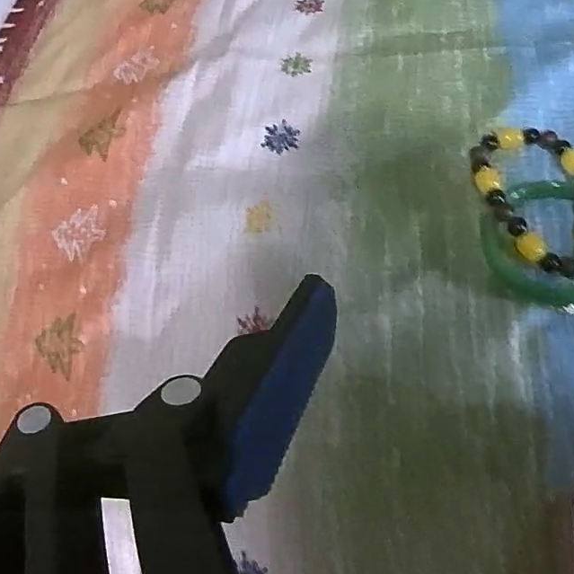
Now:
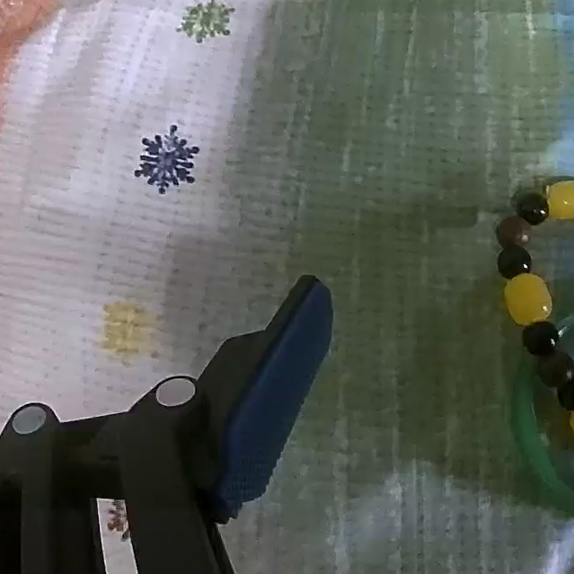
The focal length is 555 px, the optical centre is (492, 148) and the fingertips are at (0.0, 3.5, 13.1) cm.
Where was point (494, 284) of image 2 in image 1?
[471, 183]
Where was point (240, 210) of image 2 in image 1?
[327, 158]
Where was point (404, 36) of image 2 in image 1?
[414, 66]
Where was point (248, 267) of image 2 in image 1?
[332, 185]
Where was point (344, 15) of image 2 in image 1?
[379, 58]
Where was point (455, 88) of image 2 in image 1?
[445, 89]
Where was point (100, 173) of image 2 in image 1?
[238, 146]
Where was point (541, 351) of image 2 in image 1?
[494, 203]
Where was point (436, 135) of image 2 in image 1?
[435, 112]
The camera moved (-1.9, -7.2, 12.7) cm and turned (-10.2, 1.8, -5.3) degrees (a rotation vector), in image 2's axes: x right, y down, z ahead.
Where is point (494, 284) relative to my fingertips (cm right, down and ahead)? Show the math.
Same point in image 1: (471, 183)
Lens distortion: small
With the camera's turn undone = (471, 183) rotated by (10.2, -1.8, 5.3) degrees = (455, 81)
Disparity in y = 81 - 284 = -203 px
Pixels from centre = 81 - 148 = -67 px
Depth = (focal length * move down - pixels from centre * move ahead) / disparity = (555 * (-7.2) - (-67) * 12.7) / (-203) = (-3996 - (-850.9)) / (-203) = -3145.1 / (-203) = 15.5 cm
Right of the camera = (x - centre x) * depth / focal length = (494 - 492) * 15.5 / 555 = 0.1 cm
Down from the camera = (y - centre y) * depth / focal length = (284 - 148) * 15.5 / 555 = 3.8 cm
Offset = (right, down, depth) - fingertips = (0.1, 3.8, 15.5) - (0.0, 3.5, 13.1) = (0.1, 0.3, 2.4) cm
Would the fingertips close on that exact spot? no
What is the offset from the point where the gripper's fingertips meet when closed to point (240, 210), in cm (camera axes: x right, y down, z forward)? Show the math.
Same point in image 1: (327, 158)
Lens distortion: noticeable, but triangulation still works here
With the camera's turn undone = (327, 158) rotated by (10.2, -1.8, 5.3) degrees = (310, 42)
Disparity in y = 42 - 210 = -168 px
Pixels from centre = 42 - 148 = -106 px
Depth = (focal length * move down - pixels from centre * move ahead) / disparity = (555 * (-7.2) - (-106) * 12.7) / (-168) = (-3996 - (-1346.2)) / (-168) = -2649.8 / (-168) = 15.8 cm
Right of the camera ~ -7.8 cm
Down from the camera ~ 1.9 cm
Offset = (right, down, depth) - fingertips = (-7.8, 1.9, 15.8) - (0.0, 3.5, 13.1) = (-7.8, -1.6, 2.7) cm
Would the fingertips close on that exact spot? no
